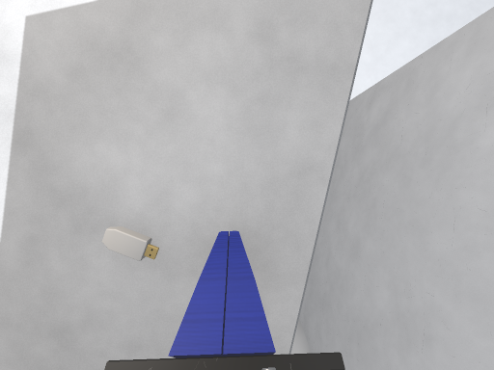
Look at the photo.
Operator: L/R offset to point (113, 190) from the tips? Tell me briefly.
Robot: I'd say 0.073 m left.
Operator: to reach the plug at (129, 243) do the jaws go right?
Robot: nope
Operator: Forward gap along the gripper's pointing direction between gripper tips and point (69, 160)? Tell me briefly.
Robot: Close to 0.039 m.
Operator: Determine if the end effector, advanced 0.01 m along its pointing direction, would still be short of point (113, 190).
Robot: yep
